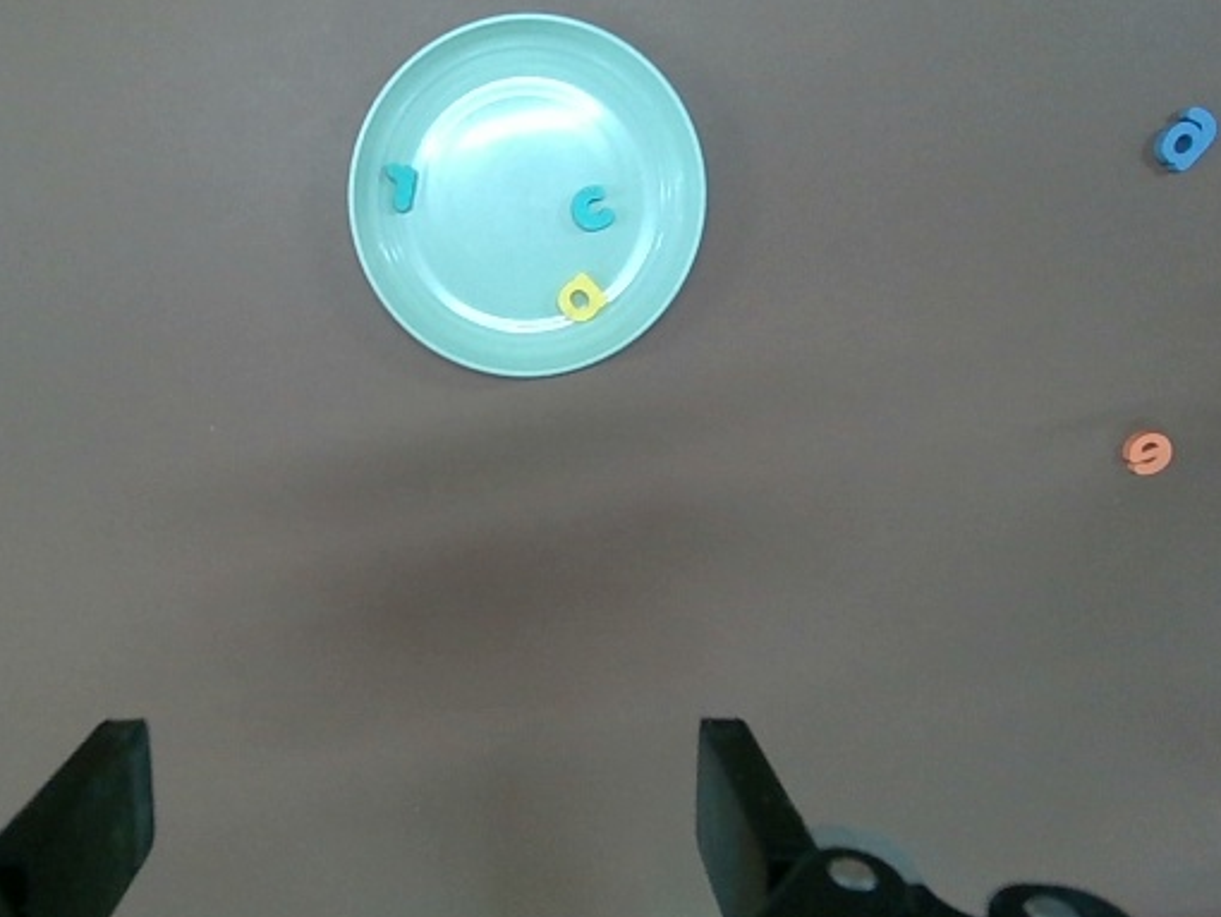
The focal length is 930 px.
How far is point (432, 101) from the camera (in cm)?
51.9
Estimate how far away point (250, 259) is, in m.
0.543
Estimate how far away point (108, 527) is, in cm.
57.0
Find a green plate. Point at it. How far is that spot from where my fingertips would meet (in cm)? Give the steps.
Where the fingertips would meet: pixel (428, 739), depth ≈ 16.4 cm
Green plate: pixel (530, 180), depth ≈ 53.0 cm
Ahead = object depth − fingertip depth = 53.0 − 16.4 = 36.6 cm
Right of the fingertips ≈ 3.5 cm
Down from the fingertips ≈ -18.1 cm
Distance = √(ahead² + right² + down²) = √(36.6² + 3.5² + (-18.1)²) = 41.0 cm
